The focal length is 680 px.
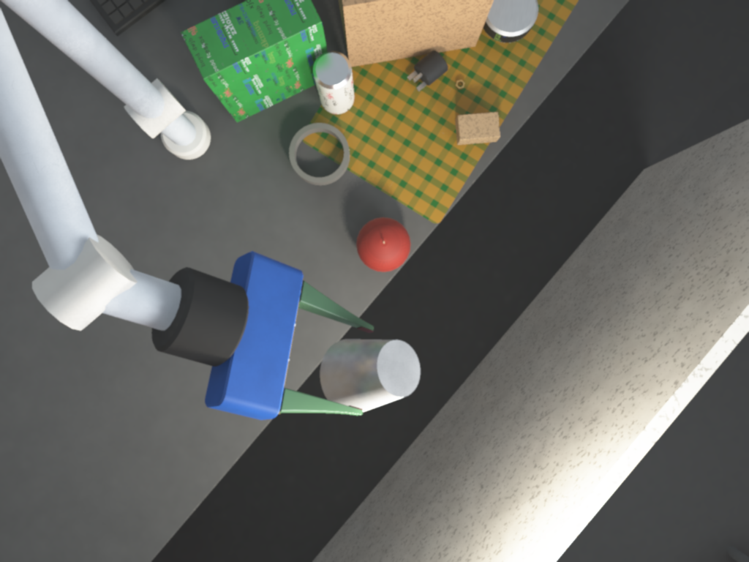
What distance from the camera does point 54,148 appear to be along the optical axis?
1.650ft

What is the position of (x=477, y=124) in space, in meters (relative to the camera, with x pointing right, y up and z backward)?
(0.157, 0.236, -1.023)

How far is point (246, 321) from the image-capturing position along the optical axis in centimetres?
57.6

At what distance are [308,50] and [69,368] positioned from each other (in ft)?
1.981

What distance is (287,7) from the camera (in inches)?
33.51

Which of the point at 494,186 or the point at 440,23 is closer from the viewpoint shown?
the point at 440,23

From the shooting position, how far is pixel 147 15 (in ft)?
3.485

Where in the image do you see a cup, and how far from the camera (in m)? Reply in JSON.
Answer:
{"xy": [369, 372], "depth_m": 0.656}

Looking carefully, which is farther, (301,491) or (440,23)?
(301,491)

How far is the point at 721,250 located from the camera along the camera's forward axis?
1.011 meters

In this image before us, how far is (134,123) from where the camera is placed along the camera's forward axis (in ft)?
3.471

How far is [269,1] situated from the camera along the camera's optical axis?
0.851m

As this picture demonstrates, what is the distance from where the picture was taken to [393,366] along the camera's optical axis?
0.662 metres

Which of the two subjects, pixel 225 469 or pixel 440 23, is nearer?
pixel 440 23

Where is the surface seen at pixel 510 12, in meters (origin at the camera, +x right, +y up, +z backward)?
(0.207, 0.408, -1.027)

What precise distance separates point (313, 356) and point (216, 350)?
0.488m

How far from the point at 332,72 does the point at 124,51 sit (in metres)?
0.369

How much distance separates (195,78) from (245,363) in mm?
637
